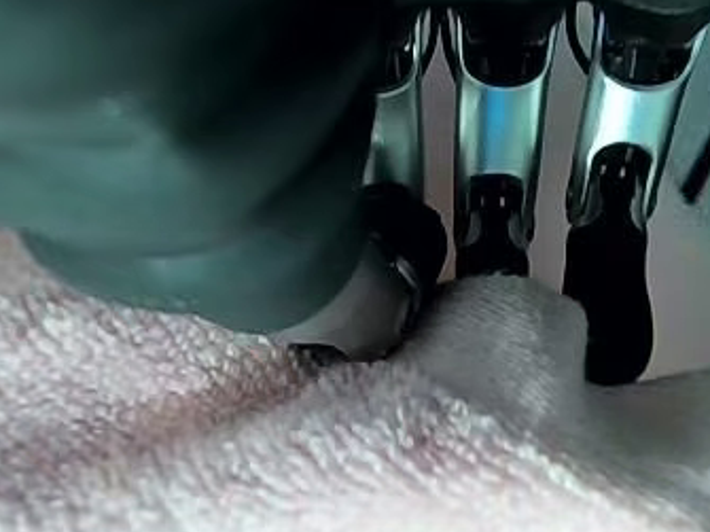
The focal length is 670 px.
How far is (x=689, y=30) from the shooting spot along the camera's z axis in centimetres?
10.9

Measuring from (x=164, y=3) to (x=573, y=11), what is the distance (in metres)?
0.107

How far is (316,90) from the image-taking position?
64 mm

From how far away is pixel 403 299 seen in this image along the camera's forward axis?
0.088m

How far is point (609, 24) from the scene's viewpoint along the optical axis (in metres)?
0.111

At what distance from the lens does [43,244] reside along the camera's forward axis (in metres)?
0.071

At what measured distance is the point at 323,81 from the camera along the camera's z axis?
6.4cm

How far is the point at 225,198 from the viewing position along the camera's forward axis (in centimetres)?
6.3

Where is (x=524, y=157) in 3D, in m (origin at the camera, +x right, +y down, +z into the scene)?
(0.035, -0.022, 0.137)

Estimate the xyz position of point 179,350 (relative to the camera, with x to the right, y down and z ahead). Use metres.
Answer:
(-0.022, 0.011, 0.086)

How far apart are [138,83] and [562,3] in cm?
6.8

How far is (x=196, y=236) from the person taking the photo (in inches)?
2.62

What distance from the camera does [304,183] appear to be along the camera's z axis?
2.69 inches

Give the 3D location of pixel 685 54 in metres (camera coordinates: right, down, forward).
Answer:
(0.056, -0.036, 0.114)

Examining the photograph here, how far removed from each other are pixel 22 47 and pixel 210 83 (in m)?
0.013
